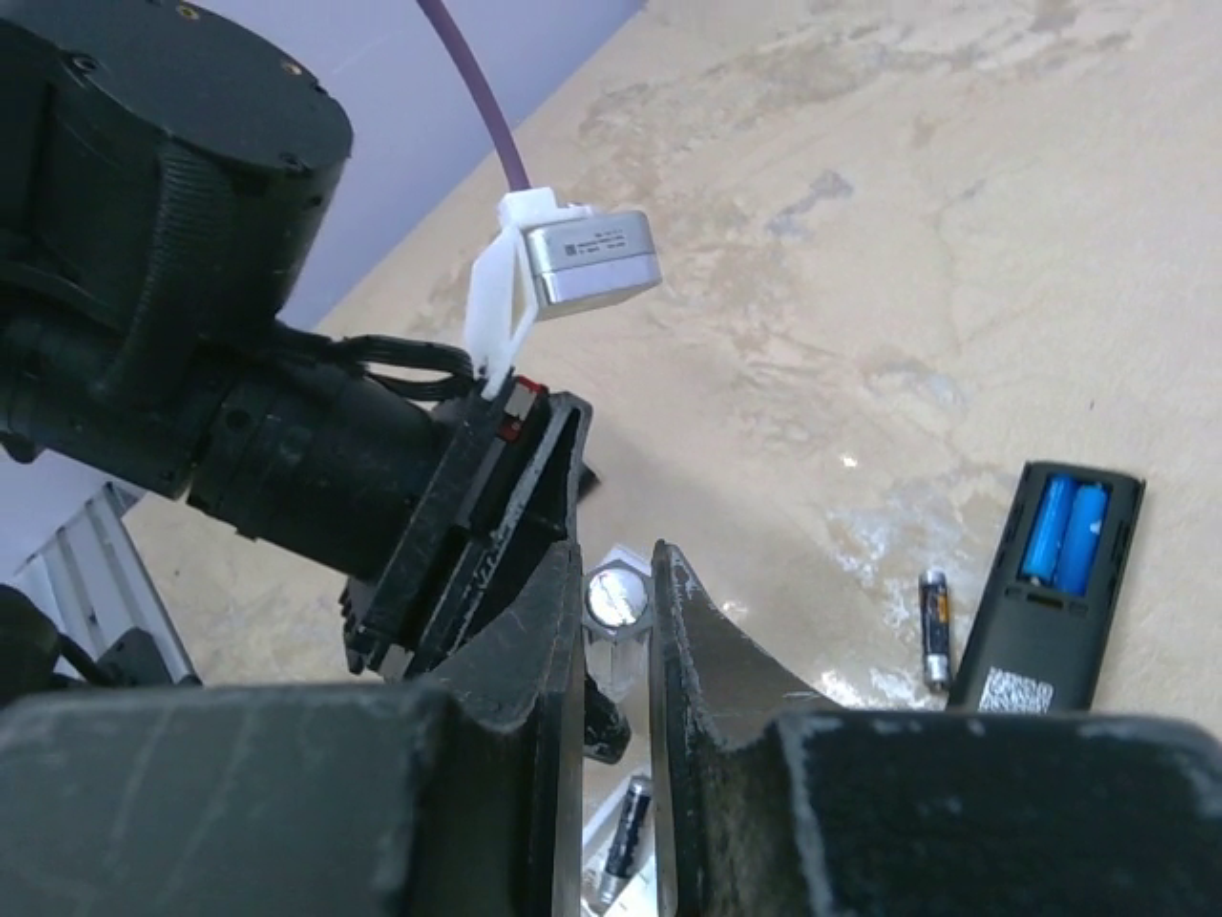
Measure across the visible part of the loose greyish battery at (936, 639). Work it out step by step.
Physical size ~ 4.4 cm
Endpoints: (932, 570), (939, 690)
Size in pixels = sqrt((939 - 932)**2 + (690 - 570)**2) = 120 px
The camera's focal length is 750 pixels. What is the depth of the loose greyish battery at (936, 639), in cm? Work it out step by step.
Distance from the camera = focal length * physical size / size in pixels = 750 * 4.4 / 120 = 27.5 cm
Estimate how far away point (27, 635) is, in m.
0.338
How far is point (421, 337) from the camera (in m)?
0.541
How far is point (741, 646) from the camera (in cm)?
9.4
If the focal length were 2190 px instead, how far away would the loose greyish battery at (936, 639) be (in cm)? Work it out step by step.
Distance from the camera = focal length * physical size / size in pixels = 2190 * 4.4 / 120 = 80.3 cm
